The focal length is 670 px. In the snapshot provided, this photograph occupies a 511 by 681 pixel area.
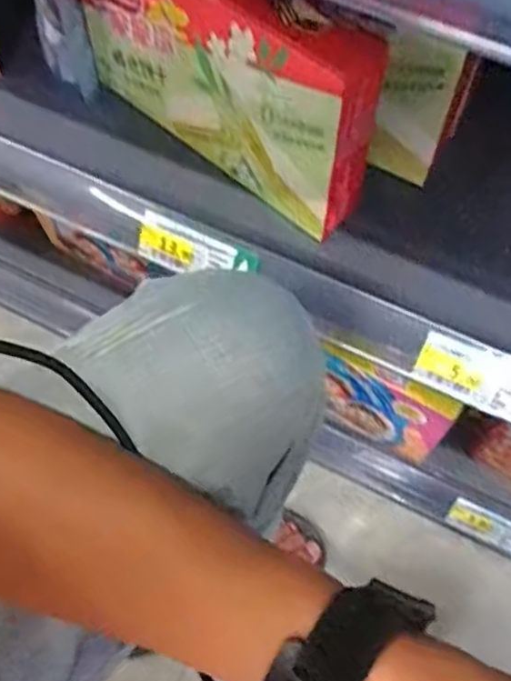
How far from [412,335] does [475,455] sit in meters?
0.256

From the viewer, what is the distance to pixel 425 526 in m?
0.807

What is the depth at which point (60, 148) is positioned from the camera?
580mm

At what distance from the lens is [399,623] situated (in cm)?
19.9

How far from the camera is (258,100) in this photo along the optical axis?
43.0 centimetres

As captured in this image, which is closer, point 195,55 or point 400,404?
point 195,55

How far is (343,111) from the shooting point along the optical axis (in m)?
0.393

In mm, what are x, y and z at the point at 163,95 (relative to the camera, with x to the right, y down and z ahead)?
(-67, -175, 510)

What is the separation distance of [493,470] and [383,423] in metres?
0.123

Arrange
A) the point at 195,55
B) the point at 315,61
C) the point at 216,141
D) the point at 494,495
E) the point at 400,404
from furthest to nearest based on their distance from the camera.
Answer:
1. the point at 494,495
2. the point at 400,404
3. the point at 216,141
4. the point at 195,55
5. the point at 315,61

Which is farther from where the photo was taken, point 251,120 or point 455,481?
point 455,481

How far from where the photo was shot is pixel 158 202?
0.517 m

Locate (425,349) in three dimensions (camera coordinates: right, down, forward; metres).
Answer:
(0.116, 0.007, 0.465)

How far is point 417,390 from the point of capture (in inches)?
23.00

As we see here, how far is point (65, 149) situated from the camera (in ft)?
1.899

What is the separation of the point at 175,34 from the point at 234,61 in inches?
2.15

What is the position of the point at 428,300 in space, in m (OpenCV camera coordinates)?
(0.124, -0.027, 0.492)

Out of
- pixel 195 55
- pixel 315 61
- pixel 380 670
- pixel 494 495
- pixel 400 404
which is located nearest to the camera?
pixel 380 670

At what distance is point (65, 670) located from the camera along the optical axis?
331mm

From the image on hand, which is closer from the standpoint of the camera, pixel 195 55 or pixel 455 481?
pixel 195 55

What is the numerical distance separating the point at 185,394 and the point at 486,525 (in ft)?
1.671

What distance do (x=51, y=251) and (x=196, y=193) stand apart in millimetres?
413

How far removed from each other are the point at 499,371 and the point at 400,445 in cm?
24.0
